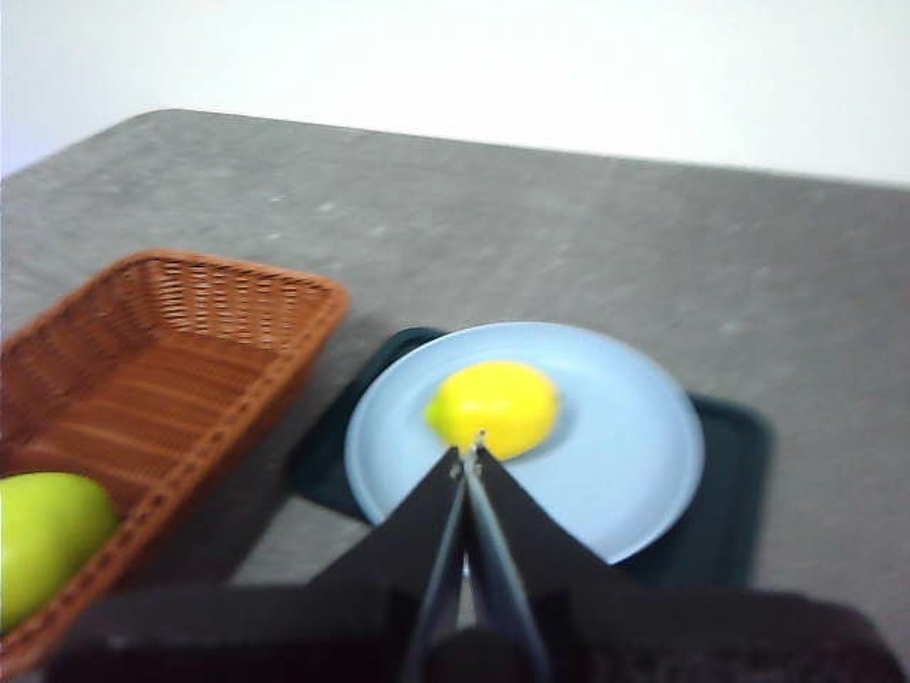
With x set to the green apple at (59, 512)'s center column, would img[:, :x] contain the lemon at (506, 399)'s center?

no

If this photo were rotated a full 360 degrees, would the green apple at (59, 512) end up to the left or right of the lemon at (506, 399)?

left

